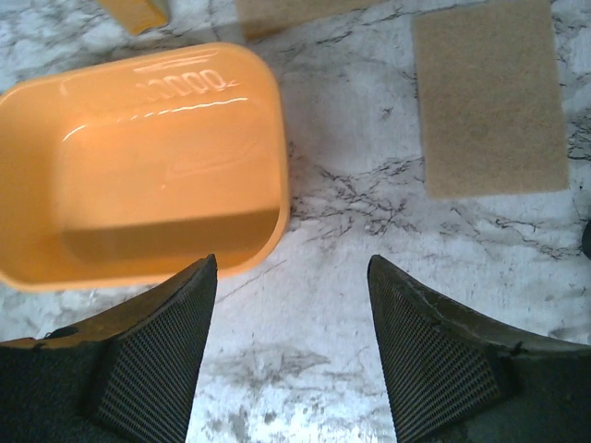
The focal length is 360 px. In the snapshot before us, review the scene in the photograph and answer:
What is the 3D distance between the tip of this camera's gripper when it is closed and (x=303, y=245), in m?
0.149

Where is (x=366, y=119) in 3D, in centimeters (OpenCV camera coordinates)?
(5.6, -8.5, 29.5)

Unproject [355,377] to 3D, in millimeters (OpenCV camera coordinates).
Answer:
(45, 121, 282)

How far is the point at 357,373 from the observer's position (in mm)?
282

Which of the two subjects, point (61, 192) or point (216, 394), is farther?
point (61, 192)

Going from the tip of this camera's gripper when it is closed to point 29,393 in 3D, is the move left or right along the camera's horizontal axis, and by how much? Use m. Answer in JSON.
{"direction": "left", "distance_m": 0.031}

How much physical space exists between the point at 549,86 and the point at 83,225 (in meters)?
0.406

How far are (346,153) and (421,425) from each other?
0.235m

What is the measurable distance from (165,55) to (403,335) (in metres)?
0.250

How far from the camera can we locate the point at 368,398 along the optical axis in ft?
0.917

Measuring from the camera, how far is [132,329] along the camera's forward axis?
78 mm

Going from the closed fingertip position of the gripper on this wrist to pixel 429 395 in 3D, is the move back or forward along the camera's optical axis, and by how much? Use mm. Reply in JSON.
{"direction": "back", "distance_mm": 69}

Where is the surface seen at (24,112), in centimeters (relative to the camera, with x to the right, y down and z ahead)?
(-22.5, -9.2, 29.6)

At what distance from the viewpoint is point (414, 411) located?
9.1cm

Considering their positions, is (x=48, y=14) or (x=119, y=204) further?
(x=48, y=14)

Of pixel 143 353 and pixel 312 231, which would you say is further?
pixel 312 231

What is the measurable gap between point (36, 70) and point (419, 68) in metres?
0.366

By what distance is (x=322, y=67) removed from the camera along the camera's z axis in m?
0.305

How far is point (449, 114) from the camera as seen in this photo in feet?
0.908

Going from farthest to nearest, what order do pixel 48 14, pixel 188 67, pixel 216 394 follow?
pixel 48 14 > pixel 216 394 > pixel 188 67

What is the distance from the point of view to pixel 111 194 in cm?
32.8

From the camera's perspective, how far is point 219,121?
12.31 inches

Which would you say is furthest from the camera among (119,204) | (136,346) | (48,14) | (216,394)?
(48,14)

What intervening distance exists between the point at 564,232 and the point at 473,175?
0.250 feet

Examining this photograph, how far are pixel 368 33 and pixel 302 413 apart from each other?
0.314m

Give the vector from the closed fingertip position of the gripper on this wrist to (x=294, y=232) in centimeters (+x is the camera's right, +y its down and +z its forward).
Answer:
(0.3, -1.1, 15.1)

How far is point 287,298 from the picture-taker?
0.973ft
